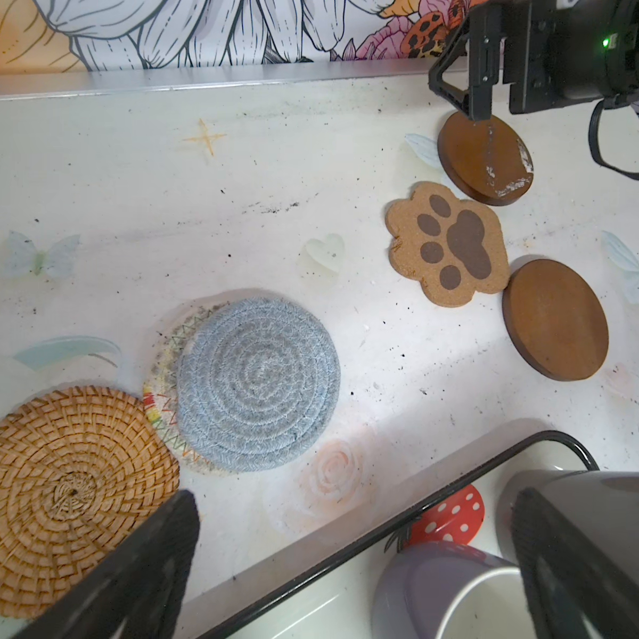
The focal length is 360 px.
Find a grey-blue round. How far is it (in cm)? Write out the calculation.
Location: (259, 365)
Edge pixels: (177, 384), (338, 384)
Apparent size = 338 - 177 = 161 px
Actual size ≈ 10.3 cm
Distance from the camera = focal length × actual size / apparent size = 360 × 10.3 / 161 = 23.0 cm
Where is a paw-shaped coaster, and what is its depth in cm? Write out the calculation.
Location: (447, 251)
Edge pixels: (431, 183), (459, 306)
Apparent size = √((459 - 431)² + (306 - 183)²) = 126 px
Actual size ≈ 11.7 cm
Distance from the camera = focal length × actual size / apparent size = 360 × 11.7 / 126 = 33.4 cm
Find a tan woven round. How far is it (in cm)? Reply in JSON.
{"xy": [63, 477], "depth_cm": 20.1}
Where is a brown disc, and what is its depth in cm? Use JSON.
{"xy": [553, 313], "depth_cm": 33.4}
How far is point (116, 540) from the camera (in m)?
0.199
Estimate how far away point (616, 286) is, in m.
0.384
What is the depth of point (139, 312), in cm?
24.4
